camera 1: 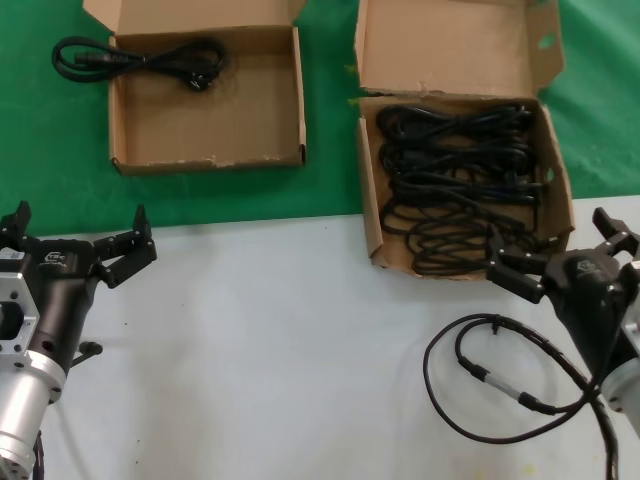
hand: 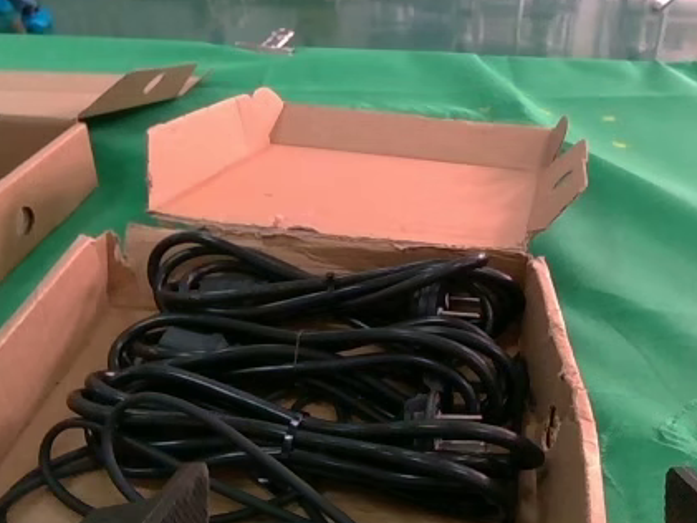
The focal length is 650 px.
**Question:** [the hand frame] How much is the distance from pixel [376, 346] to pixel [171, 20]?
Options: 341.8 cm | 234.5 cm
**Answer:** 341.8 cm

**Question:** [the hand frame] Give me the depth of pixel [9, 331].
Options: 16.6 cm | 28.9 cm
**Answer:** 28.9 cm

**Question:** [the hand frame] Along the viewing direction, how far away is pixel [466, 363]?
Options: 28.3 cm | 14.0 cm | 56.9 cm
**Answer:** 28.3 cm

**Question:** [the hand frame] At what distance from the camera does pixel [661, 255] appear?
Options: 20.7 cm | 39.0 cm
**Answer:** 39.0 cm

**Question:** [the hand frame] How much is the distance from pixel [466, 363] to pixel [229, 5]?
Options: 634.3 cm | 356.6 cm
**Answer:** 356.6 cm

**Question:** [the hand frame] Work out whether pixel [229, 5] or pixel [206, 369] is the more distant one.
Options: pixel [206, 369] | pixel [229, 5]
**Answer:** pixel [229, 5]

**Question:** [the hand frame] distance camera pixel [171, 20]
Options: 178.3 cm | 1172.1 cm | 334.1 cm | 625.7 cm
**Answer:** 334.1 cm

